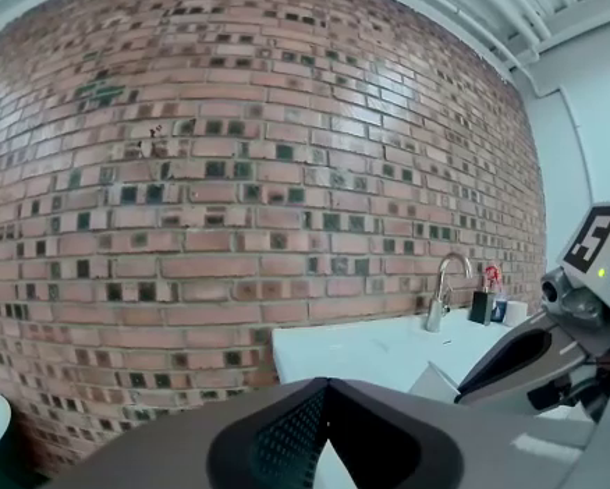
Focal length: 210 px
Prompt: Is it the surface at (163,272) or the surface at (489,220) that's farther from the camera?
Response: The surface at (489,220) is deeper.

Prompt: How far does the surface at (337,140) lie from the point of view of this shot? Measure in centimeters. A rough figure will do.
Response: It's about 60 cm away.

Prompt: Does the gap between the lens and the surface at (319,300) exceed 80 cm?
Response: No

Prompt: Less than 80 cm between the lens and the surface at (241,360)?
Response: Yes

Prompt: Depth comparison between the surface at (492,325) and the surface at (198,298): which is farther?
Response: The surface at (492,325), I'd say.

